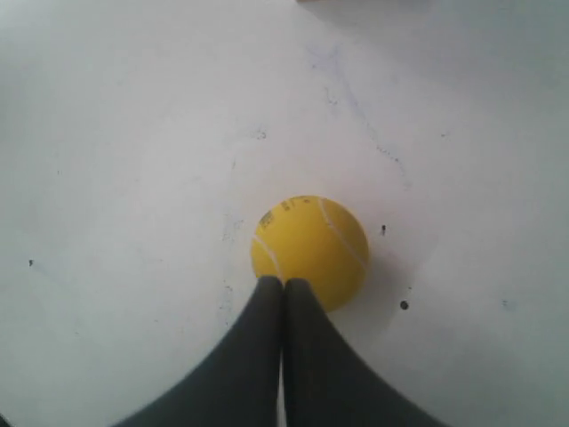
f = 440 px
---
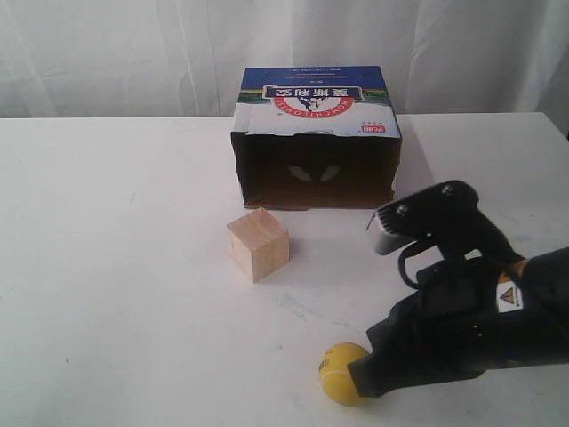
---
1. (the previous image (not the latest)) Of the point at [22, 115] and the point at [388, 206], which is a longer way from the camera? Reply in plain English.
The point at [22, 115] is deeper.
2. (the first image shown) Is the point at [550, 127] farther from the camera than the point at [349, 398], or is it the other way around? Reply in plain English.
The point at [550, 127], I'd say.
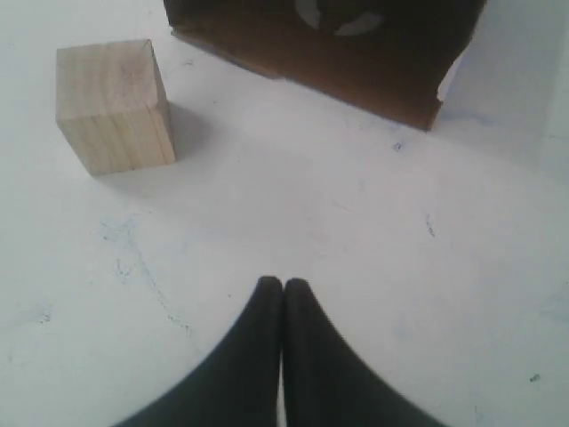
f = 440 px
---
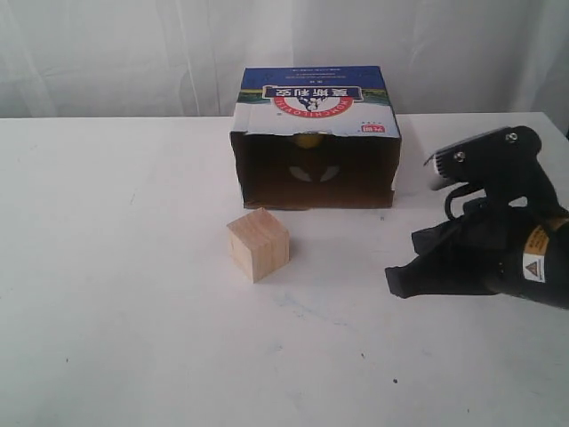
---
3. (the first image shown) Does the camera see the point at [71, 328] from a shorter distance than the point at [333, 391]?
no
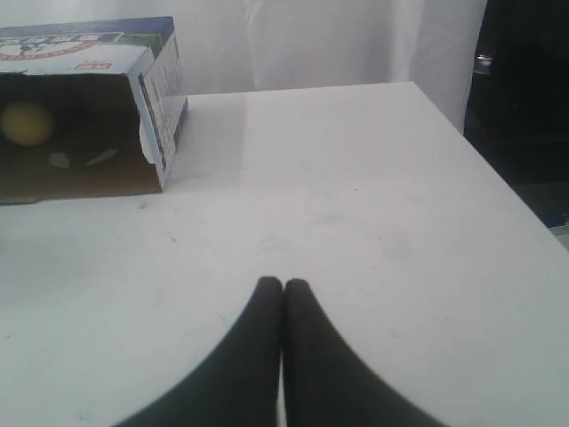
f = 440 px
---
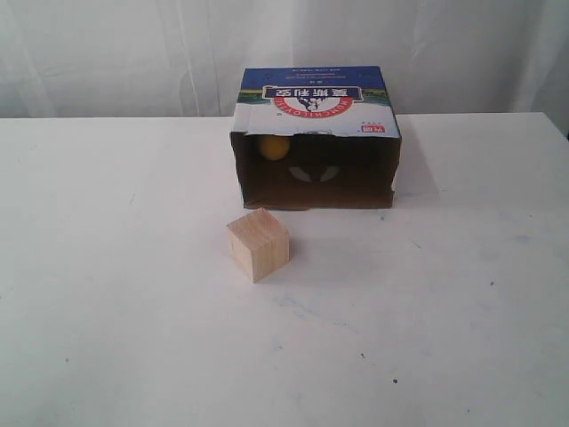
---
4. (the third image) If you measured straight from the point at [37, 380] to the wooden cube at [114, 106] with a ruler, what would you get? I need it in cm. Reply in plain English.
16 cm
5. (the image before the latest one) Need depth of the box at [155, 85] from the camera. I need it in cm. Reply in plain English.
47 cm.
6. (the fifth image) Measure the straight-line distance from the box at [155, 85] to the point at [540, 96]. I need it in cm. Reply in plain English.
About 197 cm apart.
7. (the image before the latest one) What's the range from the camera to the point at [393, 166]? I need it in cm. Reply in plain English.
The point at [393, 166] sits about 49 cm away.
